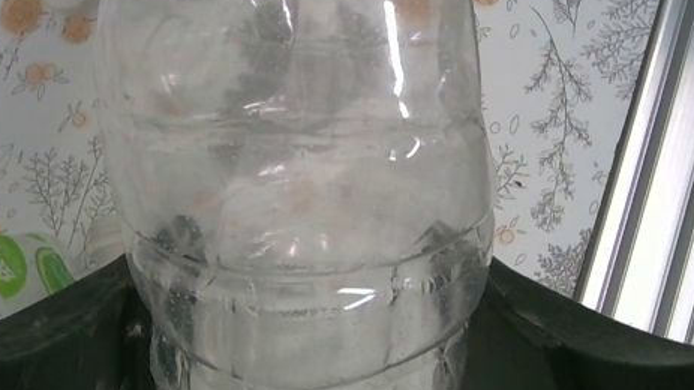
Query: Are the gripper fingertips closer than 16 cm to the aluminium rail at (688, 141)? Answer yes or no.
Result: No
